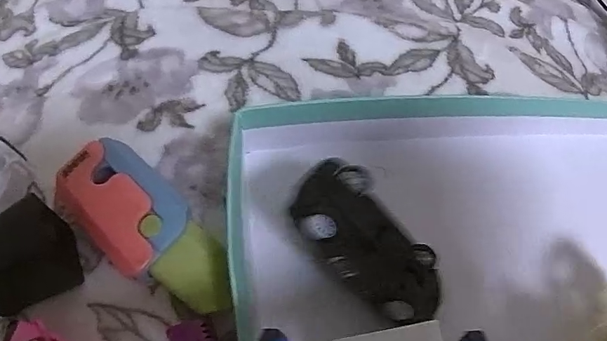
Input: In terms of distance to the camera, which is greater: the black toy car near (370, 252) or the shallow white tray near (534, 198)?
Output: The shallow white tray, I'd say.
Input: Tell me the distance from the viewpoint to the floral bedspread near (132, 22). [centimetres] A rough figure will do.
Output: The floral bedspread near (132, 22) sits about 22 centimetres away.
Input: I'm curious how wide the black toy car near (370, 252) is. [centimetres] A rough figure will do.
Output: The black toy car near (370, 252): about 3 centimetres.
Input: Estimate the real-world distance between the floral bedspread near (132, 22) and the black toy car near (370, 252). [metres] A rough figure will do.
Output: Close to 0.21 metres.
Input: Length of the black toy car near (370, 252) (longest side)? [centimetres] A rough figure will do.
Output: around 7 centimetres
